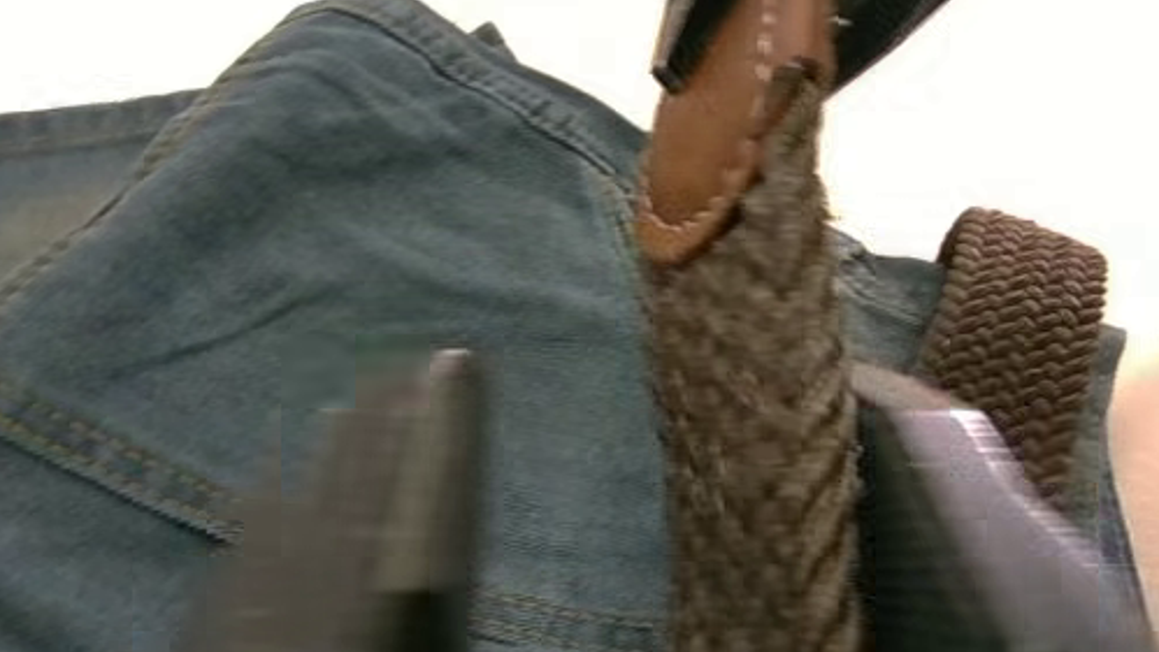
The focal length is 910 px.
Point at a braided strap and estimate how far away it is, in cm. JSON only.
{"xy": [1013, 330], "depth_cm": 20.8}
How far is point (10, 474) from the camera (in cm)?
19.3
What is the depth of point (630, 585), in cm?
19.5
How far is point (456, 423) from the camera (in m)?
0.076
